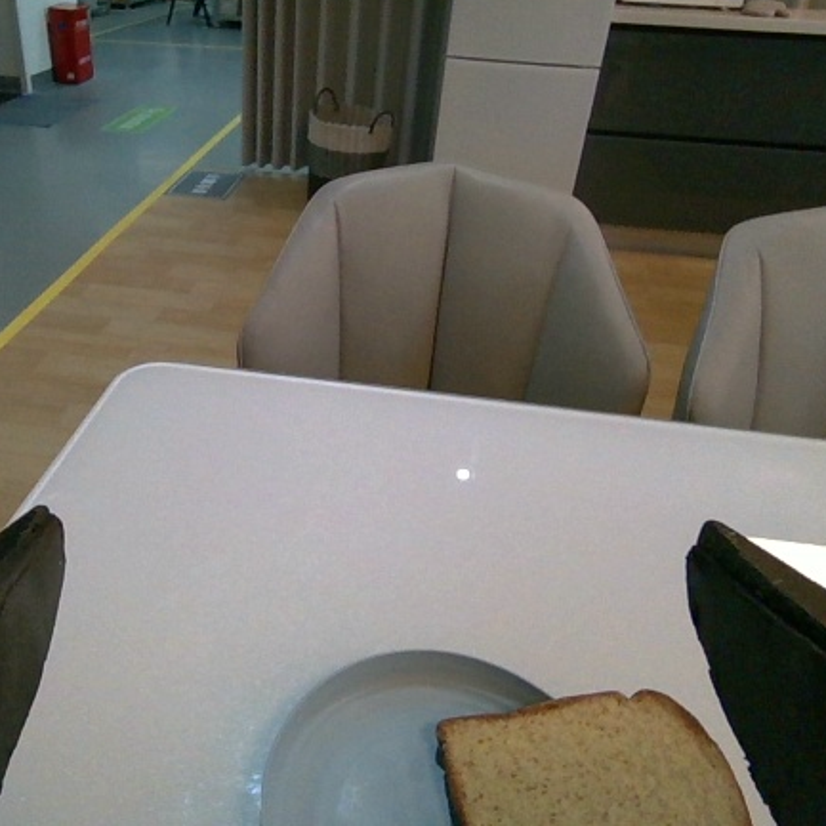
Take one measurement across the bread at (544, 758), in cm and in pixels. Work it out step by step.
Physical span ≈ 14.5 cm
Endpoints: (439, 758), (723, 758)
Span in the image = 723 − 439 = 284 px
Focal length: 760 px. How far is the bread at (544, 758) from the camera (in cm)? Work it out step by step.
Depth = focal length × physical span ÷ span in the image = 760 × 14.5 ÷ 284 = 38.8 cm
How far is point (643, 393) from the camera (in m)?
0.836
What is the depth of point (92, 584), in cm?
57.3
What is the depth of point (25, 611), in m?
0.088
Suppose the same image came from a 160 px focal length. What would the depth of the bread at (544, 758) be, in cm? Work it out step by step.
Depth = focal length × physical span ÷ span in the image = 160 × 14.5 ÷ 284 = 8.2 cm
